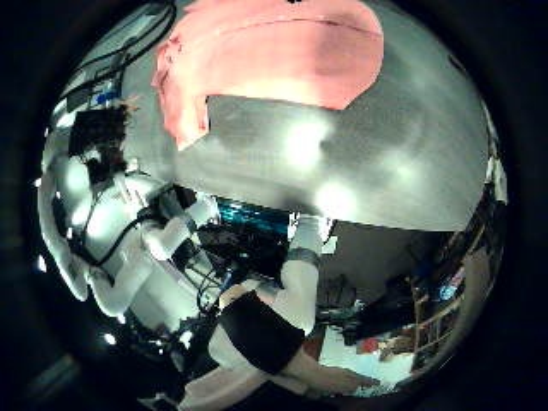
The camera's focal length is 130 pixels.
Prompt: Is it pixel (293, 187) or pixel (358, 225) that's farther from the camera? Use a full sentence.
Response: As for pixel (293, 187) and pixel (358, 225), the farther away is pixel (358, 225).

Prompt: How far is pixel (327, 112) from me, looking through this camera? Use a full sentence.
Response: The z-distance from the camera to pixel (327, 112) is 187mm.

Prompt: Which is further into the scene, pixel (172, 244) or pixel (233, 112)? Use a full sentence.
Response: Between pixel (172, 244) and pixel (233, 112), the greater distance from the camera belongs to pixel (172, 244).

